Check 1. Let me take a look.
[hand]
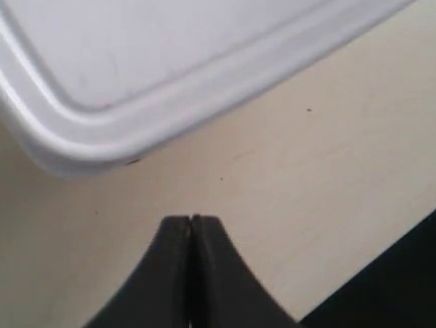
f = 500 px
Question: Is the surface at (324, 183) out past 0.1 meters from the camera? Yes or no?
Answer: Yes.

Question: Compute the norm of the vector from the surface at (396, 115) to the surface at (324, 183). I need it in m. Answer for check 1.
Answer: 0.051

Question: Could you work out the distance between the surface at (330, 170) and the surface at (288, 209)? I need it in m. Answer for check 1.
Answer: 0.028

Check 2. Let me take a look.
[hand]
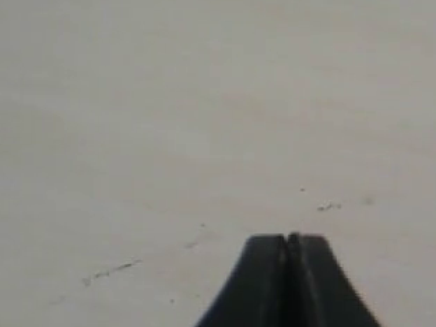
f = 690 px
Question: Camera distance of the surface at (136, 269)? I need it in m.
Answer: 0.334

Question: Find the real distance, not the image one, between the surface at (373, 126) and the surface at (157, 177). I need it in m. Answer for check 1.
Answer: 0.111

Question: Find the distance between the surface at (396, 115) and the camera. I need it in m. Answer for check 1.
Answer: 0.252

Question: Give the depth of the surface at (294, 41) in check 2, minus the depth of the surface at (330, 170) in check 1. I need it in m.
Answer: 0.261

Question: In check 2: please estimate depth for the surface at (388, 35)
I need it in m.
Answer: 0.519

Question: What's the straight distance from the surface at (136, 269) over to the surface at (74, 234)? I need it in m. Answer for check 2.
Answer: 0.038

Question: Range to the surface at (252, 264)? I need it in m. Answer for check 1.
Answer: 0.230

